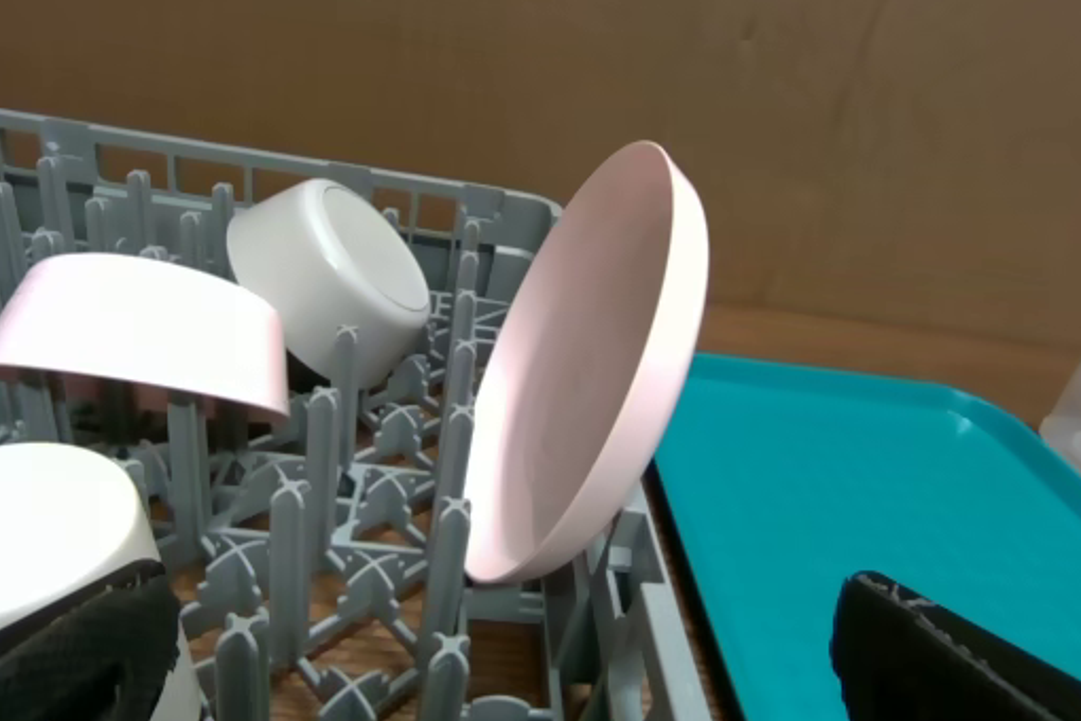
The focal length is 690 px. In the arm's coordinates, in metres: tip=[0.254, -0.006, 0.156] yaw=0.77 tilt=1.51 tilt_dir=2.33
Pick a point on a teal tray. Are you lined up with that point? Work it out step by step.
Teal tray: at (838, 473)
Going straight down, the gripper lands: below the image
Error right in the image ≈ 0.241 m
Error up in the image ≈ 0.275 m
Image right, in the arm's axes = (cos(yaw), sin(yaw)) = (cos(0.77), sin(0.77)) = (0.718, 0.696)
Image up, in the arm's axes = (-sin(yaw), cos(yaw)) = (-0.696, 0.718)
Move = error right × image right + error up × image up = 0.241 × (0.718, 0.696) + 0.275 × (-0.696, 0.718) = (-0.018, 0.365) m
Target = tip + move = (0.254, -0.006) + (-0.018, 0.365) = (0.236, 0.359) m
Distance to move = √((-0.018)² + 0.365²) = 0.365 m
Lined up (within 0.02 m)? 0.365 ≥ 0.02, so no
